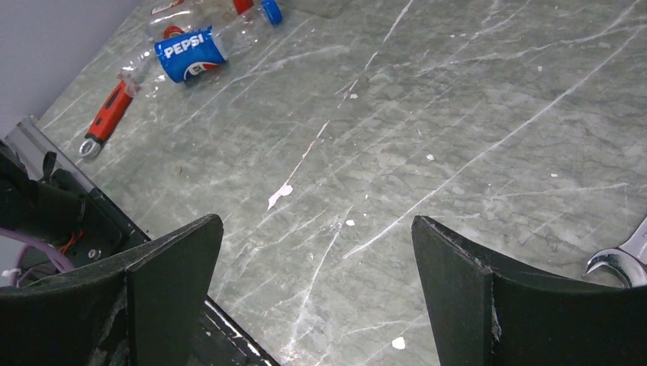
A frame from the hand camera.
(1) which direction does the blue cap at column 272, row 15 need to be dragged to reach the small wrench at column 623, row 258, right or left? Return JSON.
Solution: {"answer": "right"}
(2) For the blue cap at column 272, row 15 to reach the small wrench at column 623, row 258, which vertical direction in the image does it need to move? Return JSON.
Solution: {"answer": "down"}
(3) Answer farther or closer: relative to the camera, which way must the blue cap at column 272, row 15 move to reach the small wrench at column 623, row 258? Return JSON.
Solution: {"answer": "closer"}
